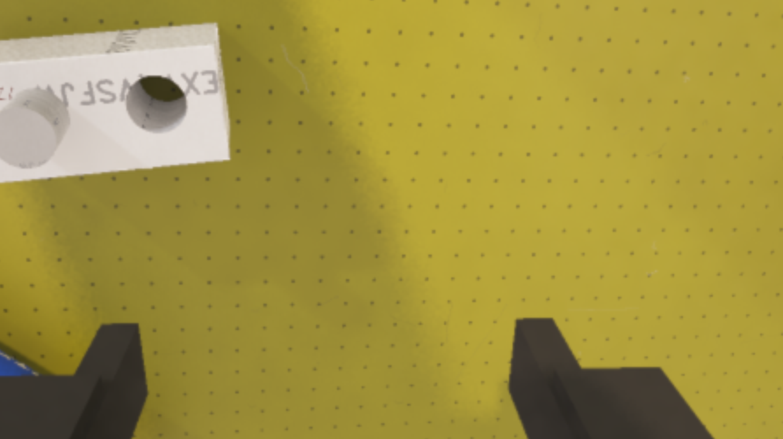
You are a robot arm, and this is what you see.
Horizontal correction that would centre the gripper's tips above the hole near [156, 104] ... 4 centimeters
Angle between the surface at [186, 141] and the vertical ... 90 deg
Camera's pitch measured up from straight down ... 29 deg
